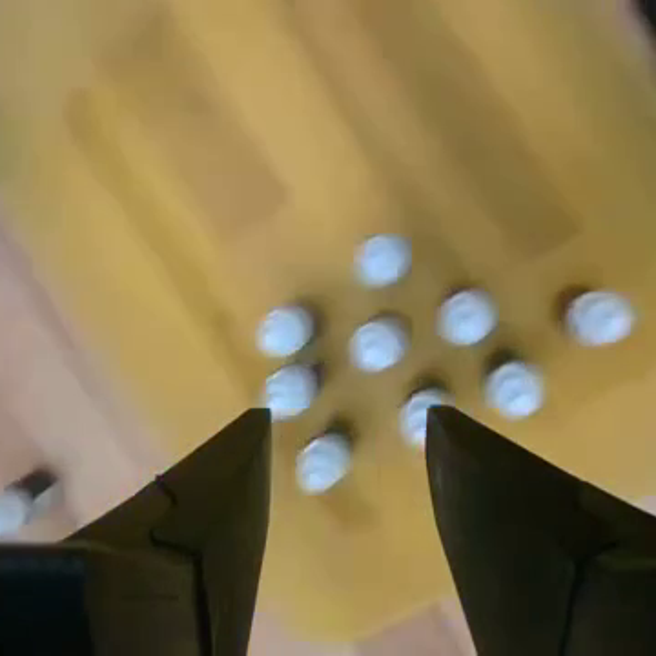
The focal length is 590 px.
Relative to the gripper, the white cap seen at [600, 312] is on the right.
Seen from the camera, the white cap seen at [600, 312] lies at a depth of 19.3 cm.
